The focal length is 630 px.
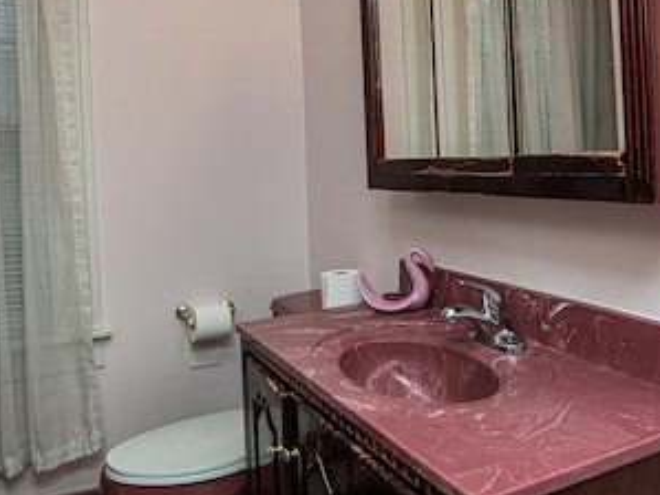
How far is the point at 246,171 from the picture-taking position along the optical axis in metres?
2.52

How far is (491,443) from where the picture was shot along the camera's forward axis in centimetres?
98

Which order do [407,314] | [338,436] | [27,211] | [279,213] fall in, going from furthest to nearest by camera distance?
[279,213]
[27,211]
[407,314]
[338,436]

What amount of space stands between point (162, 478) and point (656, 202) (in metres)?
1.52

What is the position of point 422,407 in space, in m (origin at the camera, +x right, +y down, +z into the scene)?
(0.16, 0.27, 1.13)

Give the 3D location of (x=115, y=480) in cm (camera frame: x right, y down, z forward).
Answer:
(-60, 64, 195)

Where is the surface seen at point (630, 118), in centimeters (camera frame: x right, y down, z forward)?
(51, -22, 101)

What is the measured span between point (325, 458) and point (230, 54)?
168 cm

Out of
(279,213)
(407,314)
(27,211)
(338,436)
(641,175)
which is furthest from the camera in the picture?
(279,213)

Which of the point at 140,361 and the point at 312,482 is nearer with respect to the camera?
the point at 312,482

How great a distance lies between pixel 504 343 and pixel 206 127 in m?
1.51

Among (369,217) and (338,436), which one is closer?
(338,436)

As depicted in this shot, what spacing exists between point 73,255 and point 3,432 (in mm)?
600

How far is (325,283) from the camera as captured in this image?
2.04m

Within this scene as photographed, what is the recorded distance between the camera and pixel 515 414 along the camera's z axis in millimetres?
1080

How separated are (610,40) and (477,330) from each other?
74 centimetres

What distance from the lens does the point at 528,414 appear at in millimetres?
1075

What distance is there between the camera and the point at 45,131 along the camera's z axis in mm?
2156

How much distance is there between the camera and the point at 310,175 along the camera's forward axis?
2574mm

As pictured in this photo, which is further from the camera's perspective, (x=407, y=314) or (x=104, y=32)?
(x=104, y=32)

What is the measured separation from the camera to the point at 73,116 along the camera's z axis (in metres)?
2.21

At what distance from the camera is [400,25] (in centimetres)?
171

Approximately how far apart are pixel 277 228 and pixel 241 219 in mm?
151
